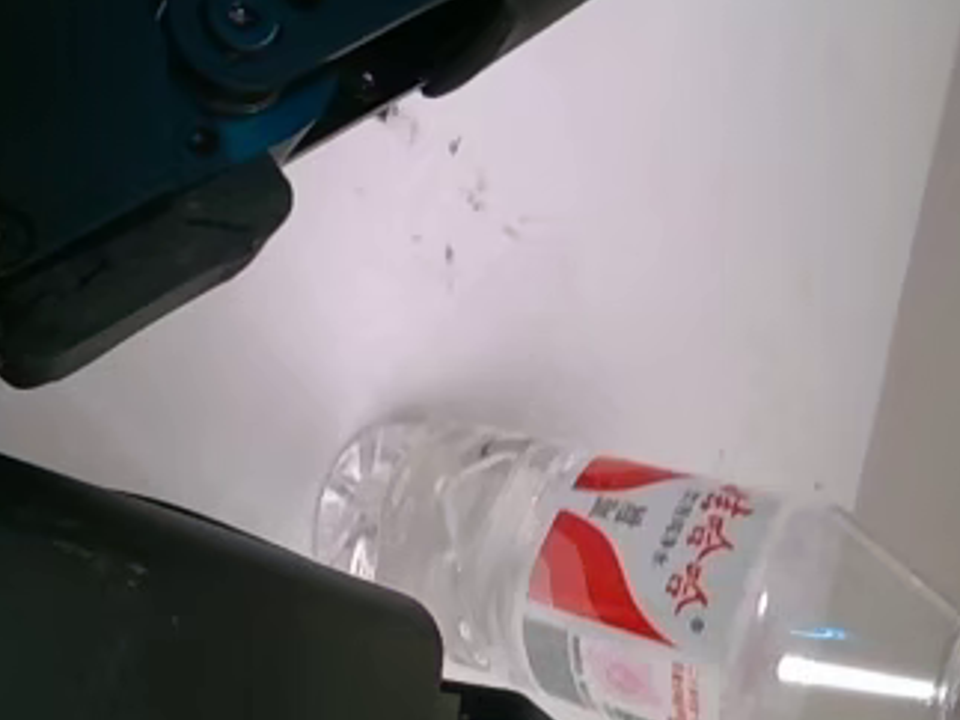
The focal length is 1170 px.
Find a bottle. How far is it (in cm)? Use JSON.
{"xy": [717, 617], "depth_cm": 22.8}
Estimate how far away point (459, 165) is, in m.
0.327
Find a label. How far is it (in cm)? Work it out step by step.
Position in the image: (646, 557)
Endpoints: (614, 717), (671, 474)
Apparent size = sqrt((671 - 614)^2 + (717 - 474)^2) = 250 px
True size ≈ 5.3 cm
Depth = focal length * true size / apparent size = 1170 * 5.3 / 250 = 24.8 cm
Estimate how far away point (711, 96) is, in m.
0.445
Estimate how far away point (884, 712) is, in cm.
21.7
